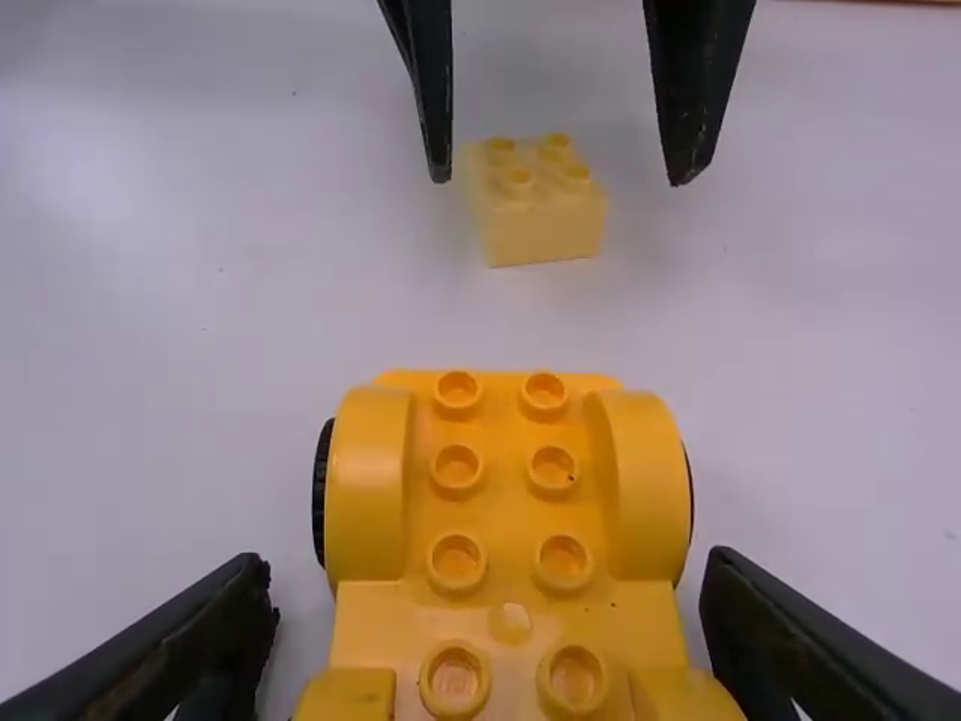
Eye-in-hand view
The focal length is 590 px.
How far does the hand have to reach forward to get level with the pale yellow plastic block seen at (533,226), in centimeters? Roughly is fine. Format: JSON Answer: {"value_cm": 9}
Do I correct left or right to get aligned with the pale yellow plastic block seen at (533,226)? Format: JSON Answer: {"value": "right"}
